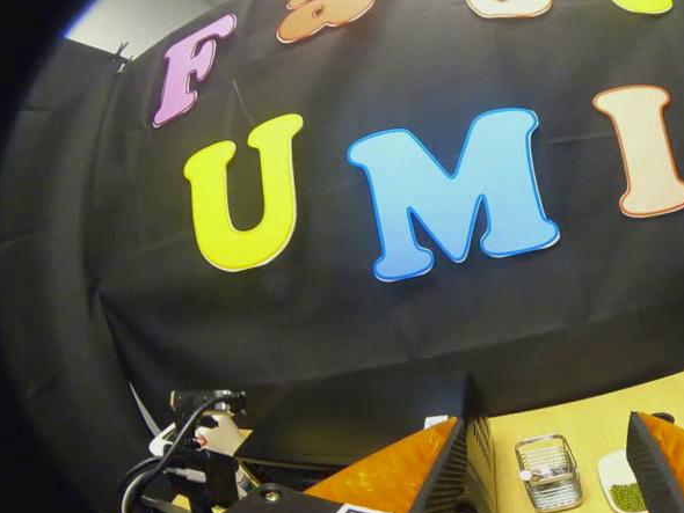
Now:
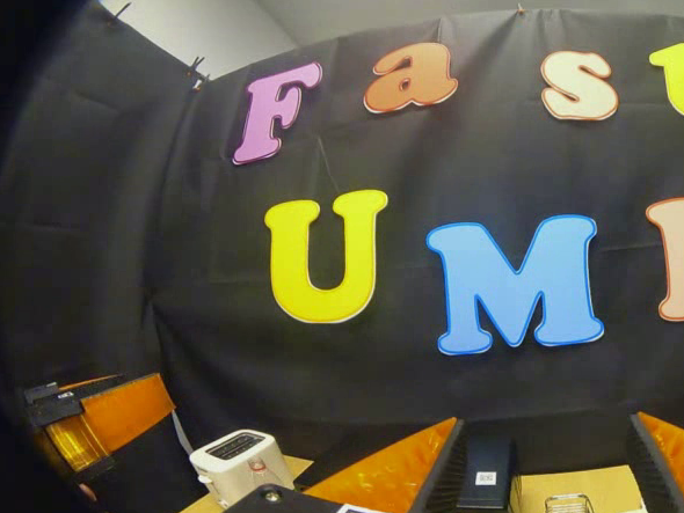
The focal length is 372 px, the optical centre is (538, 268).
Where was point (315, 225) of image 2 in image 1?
[232, 164]
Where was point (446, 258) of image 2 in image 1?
[371, 171]
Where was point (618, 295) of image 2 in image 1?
[571, 192]
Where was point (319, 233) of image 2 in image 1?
[236, 171]
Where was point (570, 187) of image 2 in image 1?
[505, 82]
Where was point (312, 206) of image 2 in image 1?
[228, 146]
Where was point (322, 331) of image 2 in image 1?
[252, 278]
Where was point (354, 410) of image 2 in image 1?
[299, 363]
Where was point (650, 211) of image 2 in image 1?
[598, 100]
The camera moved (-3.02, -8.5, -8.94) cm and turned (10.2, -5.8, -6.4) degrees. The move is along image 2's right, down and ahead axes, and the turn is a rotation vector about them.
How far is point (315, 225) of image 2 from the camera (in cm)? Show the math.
In image 1: (232, 164)
Lens distortion: too large to triangulate
Depth ≈ 71.7 cm
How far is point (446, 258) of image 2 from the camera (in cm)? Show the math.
In image 1: (371, 171)
Lens distortion: too large to triangulate
Depth ≈ 73.5 cm
